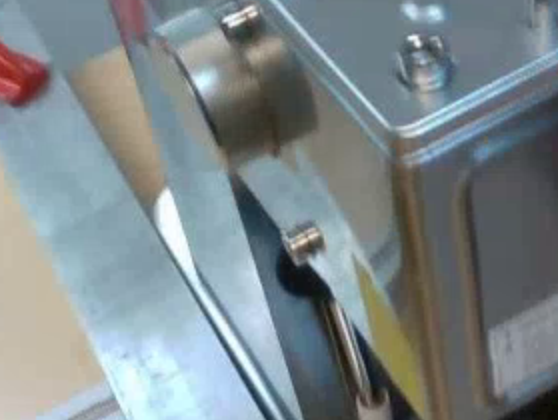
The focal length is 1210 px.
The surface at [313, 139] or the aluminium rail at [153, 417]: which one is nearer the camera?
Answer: surface at [313, 139]
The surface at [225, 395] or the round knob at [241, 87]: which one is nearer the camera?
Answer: round knob at [241, 87]
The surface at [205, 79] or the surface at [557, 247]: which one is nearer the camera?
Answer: surface at [557, 247]
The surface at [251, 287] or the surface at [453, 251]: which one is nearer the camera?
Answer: surface at [453, 251]
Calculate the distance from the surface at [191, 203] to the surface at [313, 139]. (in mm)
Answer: 221
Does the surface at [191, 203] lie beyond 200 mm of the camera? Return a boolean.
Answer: True
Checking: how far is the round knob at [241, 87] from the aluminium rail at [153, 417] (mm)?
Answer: 260
